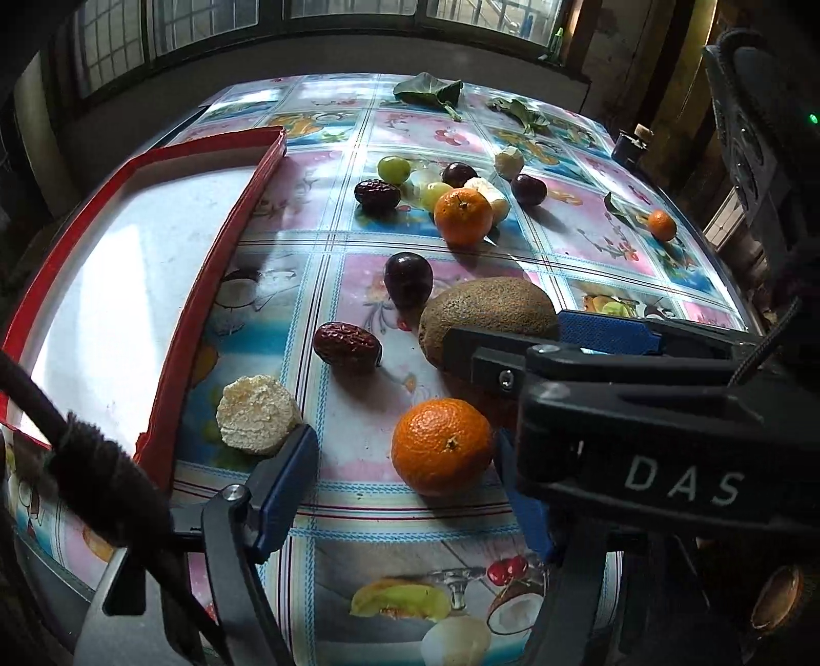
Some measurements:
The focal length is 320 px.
Prompt: What is the direct line distance between the small mandarin at 661,224 and the dark plum at 408,279? Answer in a sentence.
Response: Taking depth into account, the small mandarin at 661,224 and the dark plum are 308 millimeters apart.

Prompt: Tell which is farther away: the pale peeled chunk or the red date. Answer in a sentence.
Response: Comparing the red date and the pale peeled chunk, the more distant object is the red date.

Prompt: Determine the length of the red date. Answer in a sentence.
Response: Physically, the red date is about 30 millimeters in length.

Prompt: What's the distance to the red-rimmed white tray from the camera position? Answer in a sentence.
Response: The camera's distance to the red-rimmed white tray comes out to 139 millimeters.

Prompt: Quick check: how far is the kiwi at 487,313 from the red-rimmed white tray at 211,287? Answer in a sentence.
Response: The distance separating the kiwi and the red-rimmed white tray is roughly 134 millimeters.

Prompt: Can you estimate how wide the red date actually is? Answer in a sentence.
Response: The real-world width of the red date is close to 19 millimeters.

